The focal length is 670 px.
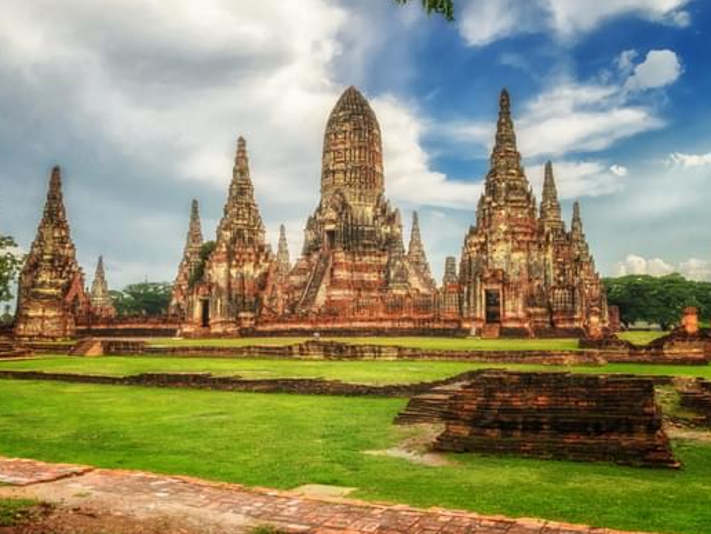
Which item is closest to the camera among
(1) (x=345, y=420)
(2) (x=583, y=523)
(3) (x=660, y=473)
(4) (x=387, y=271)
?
(2) (x=583, y=523)

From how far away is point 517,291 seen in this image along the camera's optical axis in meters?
38.0

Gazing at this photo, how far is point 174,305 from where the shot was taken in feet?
188

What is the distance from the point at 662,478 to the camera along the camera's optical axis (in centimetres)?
765

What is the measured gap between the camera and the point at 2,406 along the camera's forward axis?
44.8ft

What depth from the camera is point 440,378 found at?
16.2 m

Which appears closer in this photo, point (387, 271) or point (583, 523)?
point (583, 523)

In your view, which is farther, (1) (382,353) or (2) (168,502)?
(1) (382,353)

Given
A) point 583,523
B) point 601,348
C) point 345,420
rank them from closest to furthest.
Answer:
1. point 583,523
2. point 345,420
3. point 601,348

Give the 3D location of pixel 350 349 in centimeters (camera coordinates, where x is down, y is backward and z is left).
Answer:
(301, -2442, 18)

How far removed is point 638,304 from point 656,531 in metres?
71.8

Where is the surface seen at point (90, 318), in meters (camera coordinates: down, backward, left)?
(3.56, -46.61, 18.49)

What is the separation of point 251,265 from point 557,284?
2034 cm

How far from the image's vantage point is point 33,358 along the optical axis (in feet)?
93.9

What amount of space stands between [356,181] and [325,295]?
10.5m

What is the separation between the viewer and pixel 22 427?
10955 mm

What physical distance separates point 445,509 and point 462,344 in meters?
23.7

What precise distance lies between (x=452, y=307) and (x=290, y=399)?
25348 mm

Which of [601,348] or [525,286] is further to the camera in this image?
[525,286]

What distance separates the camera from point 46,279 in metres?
41.7

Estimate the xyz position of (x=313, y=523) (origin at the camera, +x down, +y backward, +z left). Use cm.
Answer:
(216, -567, 35)

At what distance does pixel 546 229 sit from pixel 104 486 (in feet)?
135

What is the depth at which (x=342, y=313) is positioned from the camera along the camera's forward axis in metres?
42.4
